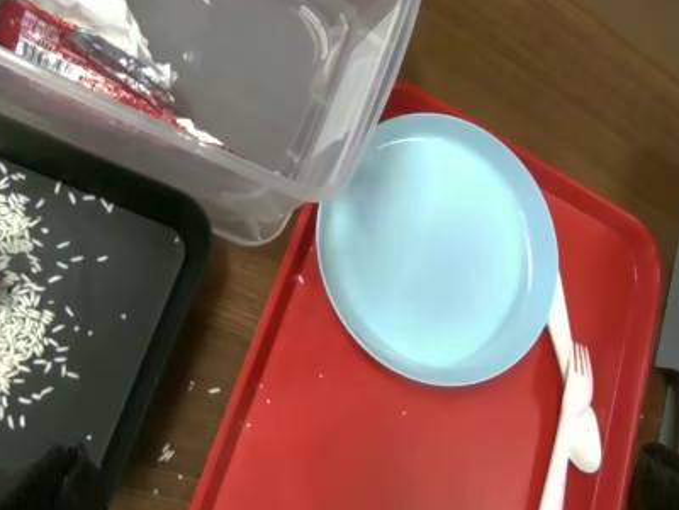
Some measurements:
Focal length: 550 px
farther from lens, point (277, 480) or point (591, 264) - Point (591, 264)
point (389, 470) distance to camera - 343 mm
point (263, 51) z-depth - 368 mm
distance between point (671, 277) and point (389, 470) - 308 mm
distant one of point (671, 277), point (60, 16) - Point (671, 277)
